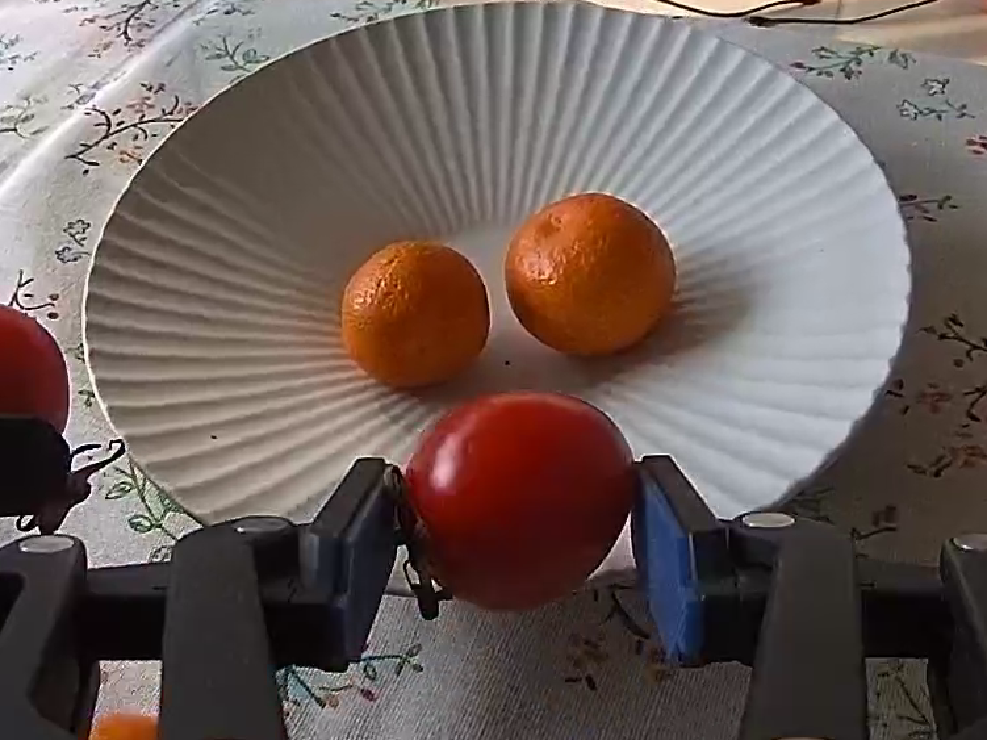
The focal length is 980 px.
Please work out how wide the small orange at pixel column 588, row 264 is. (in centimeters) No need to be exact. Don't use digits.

Four centimetres

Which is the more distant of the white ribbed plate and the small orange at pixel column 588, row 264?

The white ribbed plate

